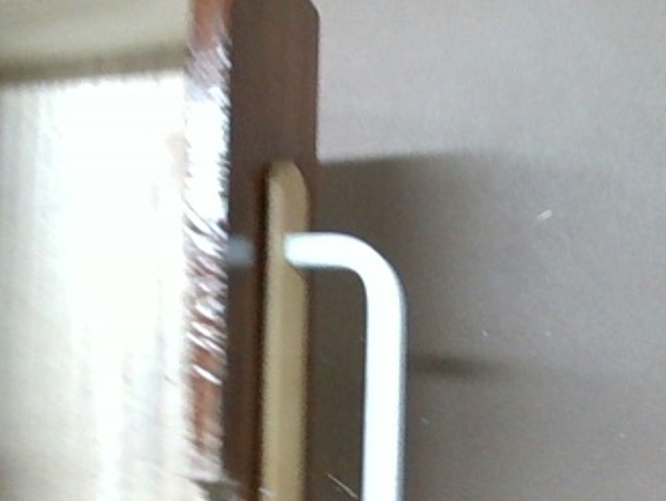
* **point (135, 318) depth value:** 25.2 centimeters.
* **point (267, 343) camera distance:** 19.8 centimeters.
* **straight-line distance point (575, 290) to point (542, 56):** 10.0 centimeters.
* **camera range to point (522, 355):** 33.8 centimeters.
